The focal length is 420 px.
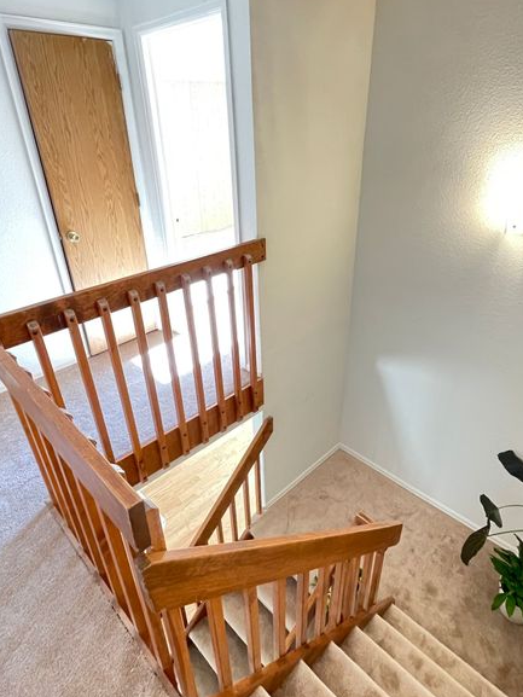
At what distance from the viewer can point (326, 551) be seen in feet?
4.73

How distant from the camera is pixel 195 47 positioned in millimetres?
3217

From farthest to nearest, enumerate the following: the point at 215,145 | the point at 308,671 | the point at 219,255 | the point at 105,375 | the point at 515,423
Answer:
the point at 215,145, the point at 105,375, the point at 515,423, the point at 219,255, the point at 308,671

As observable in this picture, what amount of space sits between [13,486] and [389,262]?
253cm

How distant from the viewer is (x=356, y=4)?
83.9 inches

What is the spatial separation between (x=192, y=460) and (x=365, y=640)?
1.68 metres

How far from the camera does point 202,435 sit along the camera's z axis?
242 cm

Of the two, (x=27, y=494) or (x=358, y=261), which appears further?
(x=358, y=261)

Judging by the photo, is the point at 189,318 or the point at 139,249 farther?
the point at 139,249

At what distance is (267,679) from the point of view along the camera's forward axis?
1492 mm

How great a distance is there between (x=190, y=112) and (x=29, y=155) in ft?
7.98

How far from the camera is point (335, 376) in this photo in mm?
3243

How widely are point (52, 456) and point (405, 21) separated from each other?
8.66 feet

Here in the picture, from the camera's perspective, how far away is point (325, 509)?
321 centimetres

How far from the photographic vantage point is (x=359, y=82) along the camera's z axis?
7.74 feet

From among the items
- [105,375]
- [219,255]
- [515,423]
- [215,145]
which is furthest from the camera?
[215,145]

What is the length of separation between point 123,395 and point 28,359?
5.28 ft

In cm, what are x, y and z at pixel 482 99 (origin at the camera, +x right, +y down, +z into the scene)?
(109, -123, 205)

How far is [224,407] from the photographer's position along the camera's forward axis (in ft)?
8.06

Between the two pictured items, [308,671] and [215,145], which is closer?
[308,671]

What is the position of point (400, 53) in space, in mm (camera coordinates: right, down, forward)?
(751, -1600, 2240)

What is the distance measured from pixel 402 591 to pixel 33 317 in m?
2.68

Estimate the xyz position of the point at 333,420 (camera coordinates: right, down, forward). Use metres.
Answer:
(0.60, 0.60, 3.50)
